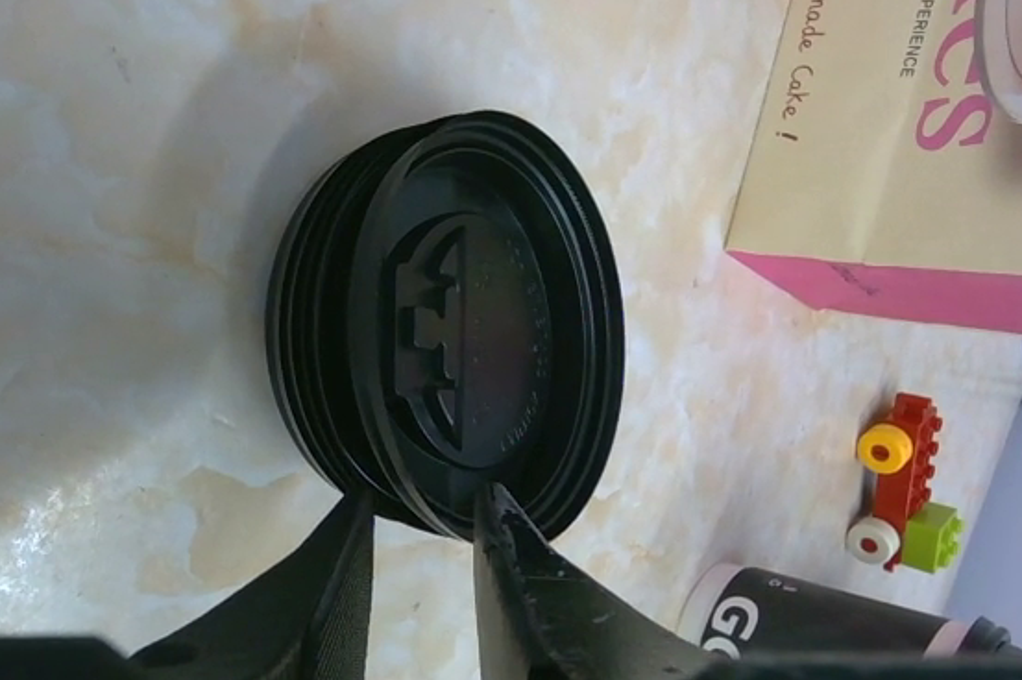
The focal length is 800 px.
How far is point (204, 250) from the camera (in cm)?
16.6
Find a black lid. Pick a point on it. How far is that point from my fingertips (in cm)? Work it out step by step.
Where the fingertips would meet: at (423, 503), depth ≈ 14.9 cm
Black lid: at (446, 296), depth ≈ 16.9 cm
Forward = object depth - fingertip depth = 16.9 - 14.9 = 2.0 cm
Right of the fingertips ≈ 0.5 cm
Down from the fingertips ≈ -4.1 cm
Distance = sqrt(forward^2 + right^2 + down^2) = sqrt(2.0^2 + 0.5^2 + (-4.1)^2) = 4.6 cm
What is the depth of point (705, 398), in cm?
33.2
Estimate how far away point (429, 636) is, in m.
0.243
